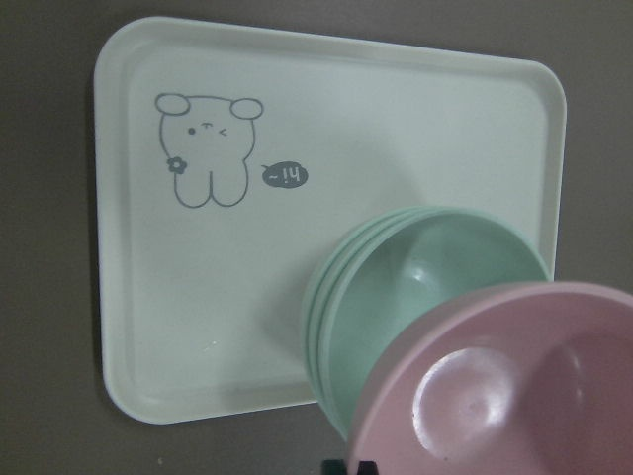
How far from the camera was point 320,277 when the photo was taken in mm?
278

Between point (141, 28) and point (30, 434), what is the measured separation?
0.235 m

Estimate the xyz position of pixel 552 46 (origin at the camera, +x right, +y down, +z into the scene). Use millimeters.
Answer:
(176, -146, 344)

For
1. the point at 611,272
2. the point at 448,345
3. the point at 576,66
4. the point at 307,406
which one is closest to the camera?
the point at 448,345

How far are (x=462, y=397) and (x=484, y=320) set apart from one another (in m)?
0.044

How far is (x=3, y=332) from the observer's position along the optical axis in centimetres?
24.9

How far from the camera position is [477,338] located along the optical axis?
0.209 meters

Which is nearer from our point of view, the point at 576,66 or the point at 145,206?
the point at 145,206

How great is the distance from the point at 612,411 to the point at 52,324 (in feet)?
0.927

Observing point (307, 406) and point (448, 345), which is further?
point (307, 406)

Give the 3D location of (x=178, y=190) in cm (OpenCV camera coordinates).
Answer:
(-8.1, -2.9, 26.9)

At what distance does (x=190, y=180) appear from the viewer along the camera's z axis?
0.270m

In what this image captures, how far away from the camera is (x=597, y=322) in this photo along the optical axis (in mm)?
192

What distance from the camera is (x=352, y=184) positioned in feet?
0.994

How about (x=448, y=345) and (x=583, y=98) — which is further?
(x=583, y=98)

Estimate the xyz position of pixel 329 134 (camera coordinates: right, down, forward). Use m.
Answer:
(0.008, -0.068, 0.294)

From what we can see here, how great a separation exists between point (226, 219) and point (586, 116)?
0.958 feet

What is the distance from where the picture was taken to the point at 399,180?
1.029 feet

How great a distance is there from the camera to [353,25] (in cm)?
29.2

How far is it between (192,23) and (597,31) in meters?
0.308

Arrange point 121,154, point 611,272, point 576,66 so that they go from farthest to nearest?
point 611,272 → point 576,66 → point 121,154

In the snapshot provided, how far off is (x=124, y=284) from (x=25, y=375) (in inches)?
2.85

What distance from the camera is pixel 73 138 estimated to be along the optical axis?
0.817 feet
